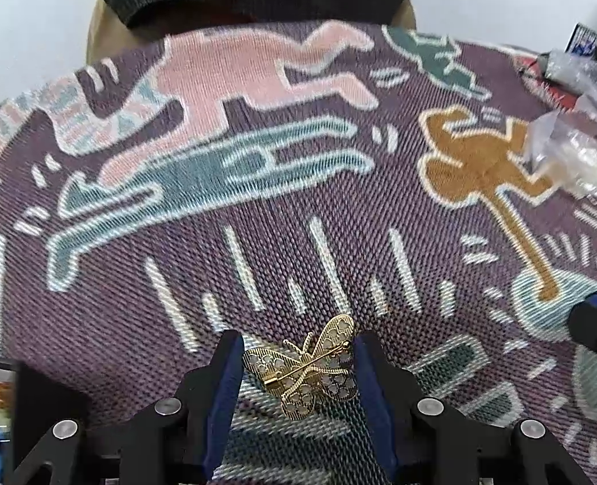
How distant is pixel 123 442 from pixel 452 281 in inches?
7.00

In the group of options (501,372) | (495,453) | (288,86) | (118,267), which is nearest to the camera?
(495,453)

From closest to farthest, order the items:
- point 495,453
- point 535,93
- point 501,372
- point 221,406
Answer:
point 495,453 < point 221,406 < point 501,372 < point 535,93

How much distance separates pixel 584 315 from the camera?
0.366 ft

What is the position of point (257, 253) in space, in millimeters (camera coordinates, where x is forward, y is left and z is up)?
(189, 22, -6)

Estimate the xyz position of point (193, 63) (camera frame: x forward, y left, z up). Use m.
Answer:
(0.269, 0.091, 0.155)

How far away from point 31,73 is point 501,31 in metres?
1.720

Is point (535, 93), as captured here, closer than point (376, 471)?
No

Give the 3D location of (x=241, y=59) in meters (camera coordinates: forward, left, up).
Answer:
(0.280, 0.050, 0.162)

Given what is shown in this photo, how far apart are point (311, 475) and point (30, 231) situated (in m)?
0.223

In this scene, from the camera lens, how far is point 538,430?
6.1cm

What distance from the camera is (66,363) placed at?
0.145 meters

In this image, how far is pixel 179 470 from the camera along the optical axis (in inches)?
2.49

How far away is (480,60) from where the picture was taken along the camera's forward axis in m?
0.345

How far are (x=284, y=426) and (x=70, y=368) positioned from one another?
4.37 inches

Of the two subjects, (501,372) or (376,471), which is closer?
(376,471)

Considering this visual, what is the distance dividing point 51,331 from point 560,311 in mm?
301

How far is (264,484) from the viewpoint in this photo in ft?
0.406

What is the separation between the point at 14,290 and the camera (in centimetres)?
16.3

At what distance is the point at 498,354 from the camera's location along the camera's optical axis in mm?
161

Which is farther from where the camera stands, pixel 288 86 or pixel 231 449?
pixel 288 86

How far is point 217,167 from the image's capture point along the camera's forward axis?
0.224 meters

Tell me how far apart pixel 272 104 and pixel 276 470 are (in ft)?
0.829
